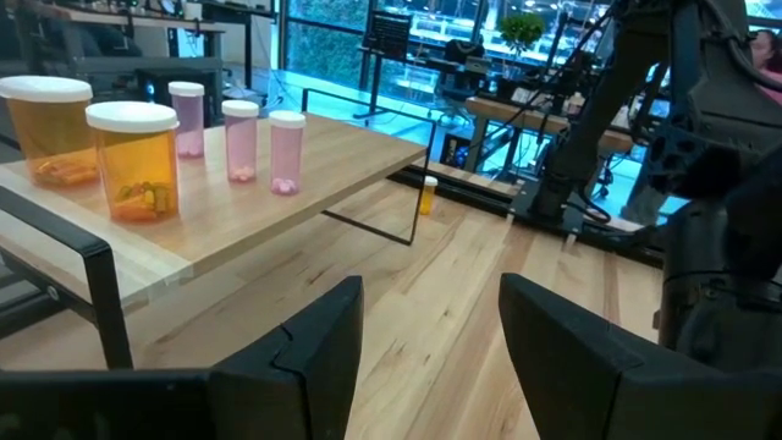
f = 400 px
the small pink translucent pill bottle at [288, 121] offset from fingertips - Left: 89 millimeters / up: 27 millimeters / forward: 203 millimeters
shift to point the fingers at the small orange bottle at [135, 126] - Left: 155 millimeters / up: 32 millimeters
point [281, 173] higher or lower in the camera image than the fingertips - Higher
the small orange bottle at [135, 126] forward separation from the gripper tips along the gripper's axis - 127 millimeters
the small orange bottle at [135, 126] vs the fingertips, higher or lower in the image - Higher
